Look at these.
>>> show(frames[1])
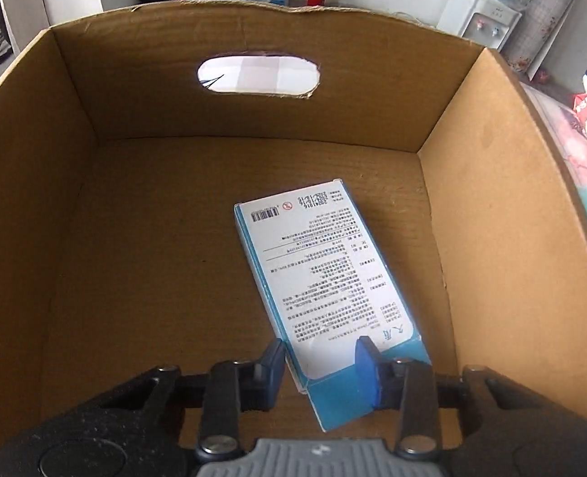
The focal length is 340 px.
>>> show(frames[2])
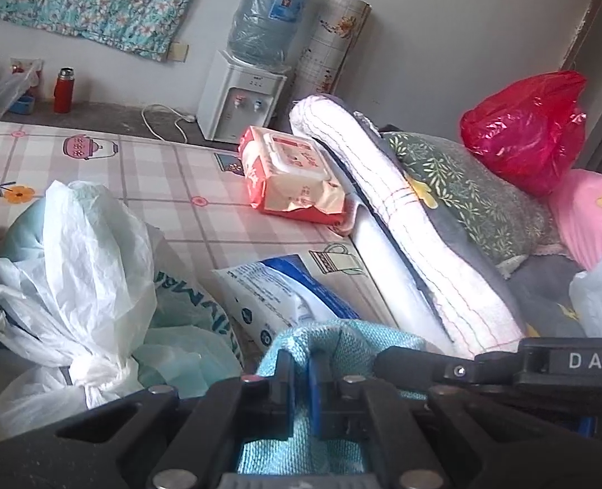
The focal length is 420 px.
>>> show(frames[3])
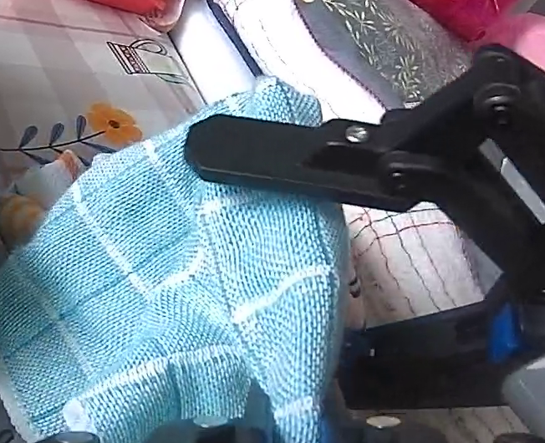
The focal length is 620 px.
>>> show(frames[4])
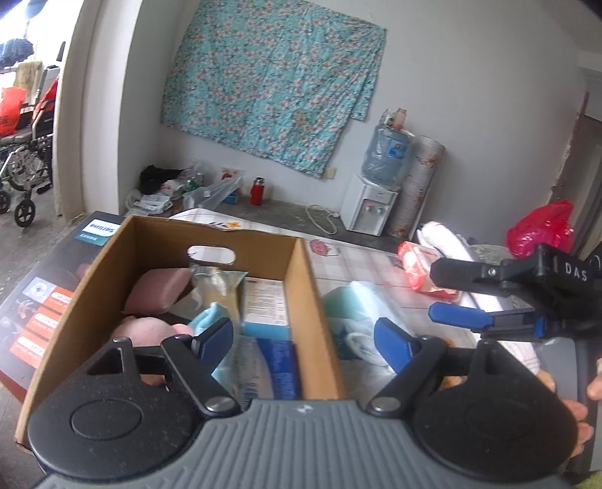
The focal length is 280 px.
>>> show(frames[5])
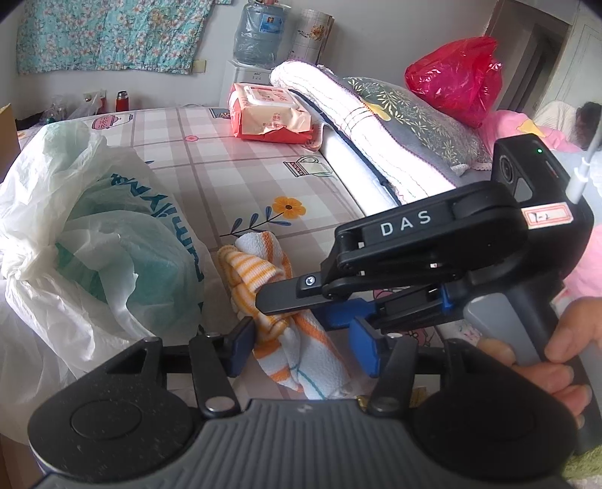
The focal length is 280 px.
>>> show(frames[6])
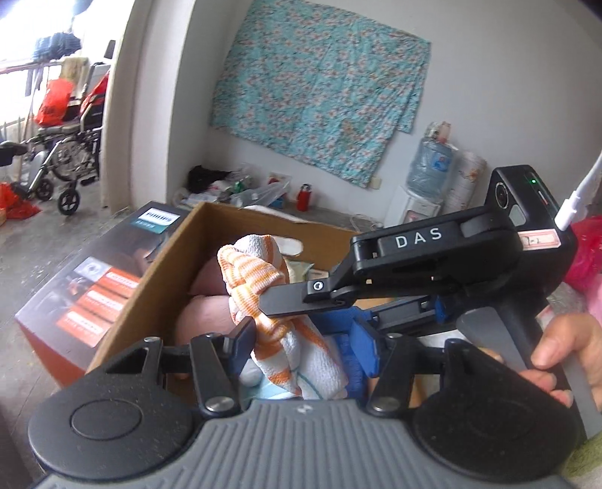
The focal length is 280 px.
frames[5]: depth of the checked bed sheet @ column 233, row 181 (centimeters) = 31.4
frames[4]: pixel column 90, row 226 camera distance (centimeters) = 58.6
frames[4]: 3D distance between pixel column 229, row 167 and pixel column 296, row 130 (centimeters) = 53.4
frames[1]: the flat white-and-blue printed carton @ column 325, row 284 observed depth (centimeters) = 16.8
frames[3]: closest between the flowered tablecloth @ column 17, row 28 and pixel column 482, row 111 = pixel column 482, row 111
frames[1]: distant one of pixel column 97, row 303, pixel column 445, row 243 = pixel column 445, row 243
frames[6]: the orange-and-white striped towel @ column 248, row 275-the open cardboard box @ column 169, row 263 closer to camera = orange-and-white striped towel
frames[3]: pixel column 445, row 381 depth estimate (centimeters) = 18.9
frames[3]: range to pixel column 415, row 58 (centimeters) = 63.6
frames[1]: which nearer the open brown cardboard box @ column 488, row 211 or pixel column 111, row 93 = open brown cardboard box @ column 488, row 211
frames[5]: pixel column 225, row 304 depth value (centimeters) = 20.0
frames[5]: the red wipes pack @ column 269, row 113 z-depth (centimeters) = 36.9
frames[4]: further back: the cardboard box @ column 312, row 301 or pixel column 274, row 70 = pixel column 274, row 70
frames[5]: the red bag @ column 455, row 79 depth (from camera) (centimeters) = 50.6
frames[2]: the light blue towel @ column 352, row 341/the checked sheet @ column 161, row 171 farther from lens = checked sheet
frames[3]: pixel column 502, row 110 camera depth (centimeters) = 11.6
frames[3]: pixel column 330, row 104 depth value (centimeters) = 44.4
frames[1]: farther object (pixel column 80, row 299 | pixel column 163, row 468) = pixel column 80, row 299
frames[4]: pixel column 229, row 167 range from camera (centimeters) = 187.1
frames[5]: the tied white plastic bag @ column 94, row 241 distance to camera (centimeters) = 11.0
